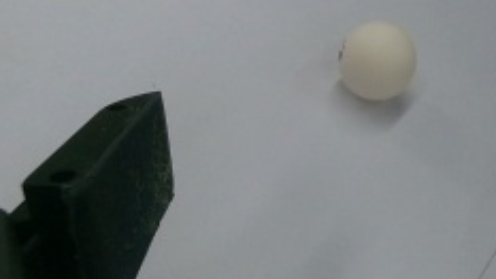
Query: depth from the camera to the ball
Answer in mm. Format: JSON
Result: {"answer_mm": 218}
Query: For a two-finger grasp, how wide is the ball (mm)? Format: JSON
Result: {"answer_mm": 38}
